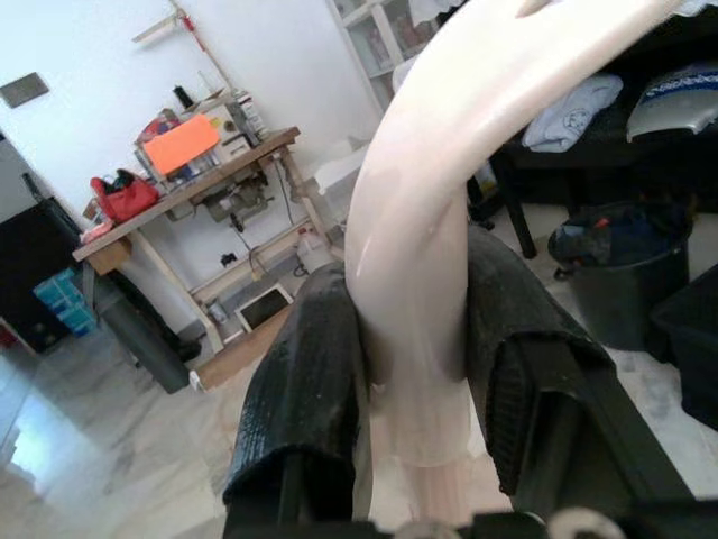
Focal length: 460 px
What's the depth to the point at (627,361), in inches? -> Approximately 39.0 inches
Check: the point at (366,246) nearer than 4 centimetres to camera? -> No
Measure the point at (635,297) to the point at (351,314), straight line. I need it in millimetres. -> Approximately 1025 millimetres
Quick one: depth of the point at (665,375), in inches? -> Approximately 36.6 inches
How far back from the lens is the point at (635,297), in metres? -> Approximately 0.928 metres
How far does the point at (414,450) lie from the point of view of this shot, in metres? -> Approximately 0.100 metres
